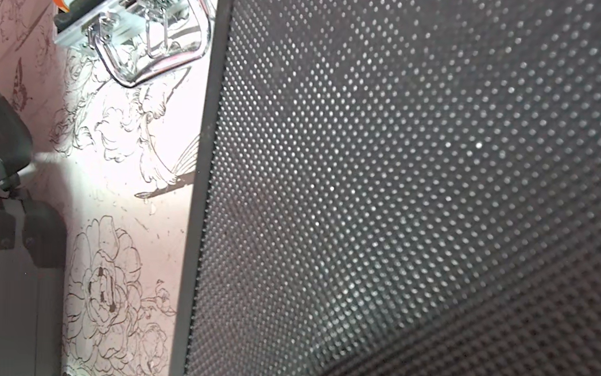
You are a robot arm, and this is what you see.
Operator: depth check: the surface at (x=14, y=295) vs the surface at (x=379, y=290), which is farther
a. the surface at (x=379, y=290)
b. the surface at (x=14, y=295)
Robot: b
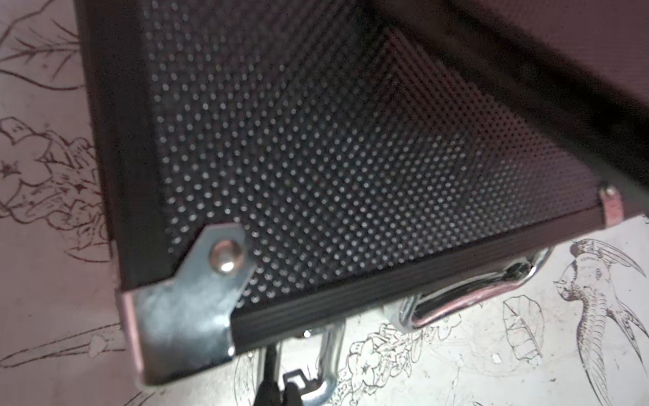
Operator: depth check: the surface at (x=503, y=81) vs the surface at (x=50, y=9), which is farther
a. the surface at (x=50, y=9)
b. the surface at (x=503, y=81)
Robot: a
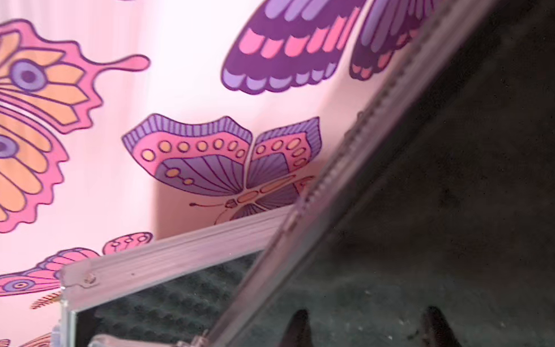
Operator: depth check: the surface at (x=58, y=211) vs the surface at (x=300, y=333), which is farther
a. the surface at (x=300, y=333)
b. the surface at (x=58, y=211)
Robot: b
